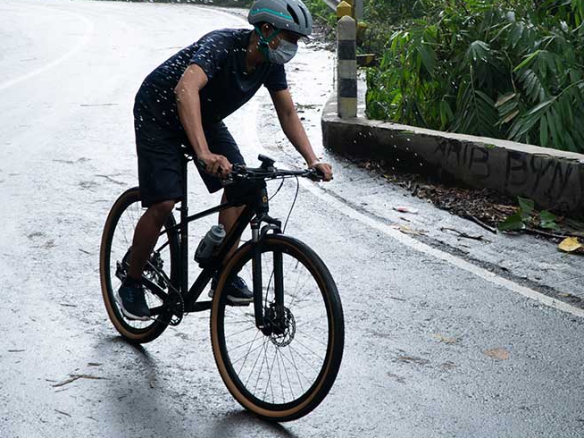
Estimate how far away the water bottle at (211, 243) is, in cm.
471.9
